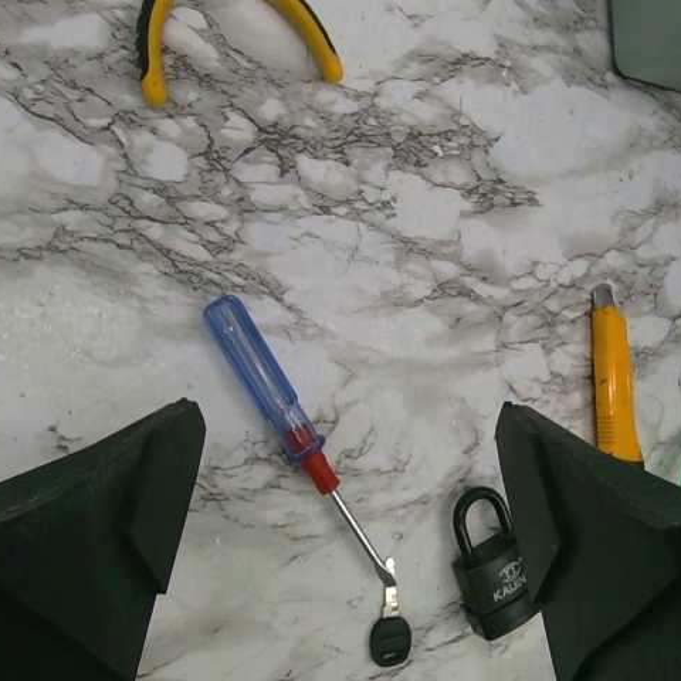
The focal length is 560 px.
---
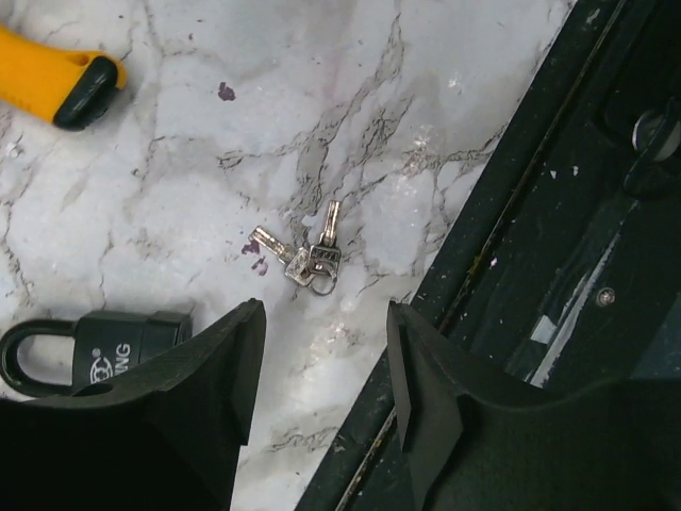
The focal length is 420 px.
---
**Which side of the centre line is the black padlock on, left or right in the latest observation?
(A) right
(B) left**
B

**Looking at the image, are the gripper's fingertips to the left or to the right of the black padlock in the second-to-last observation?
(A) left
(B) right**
A

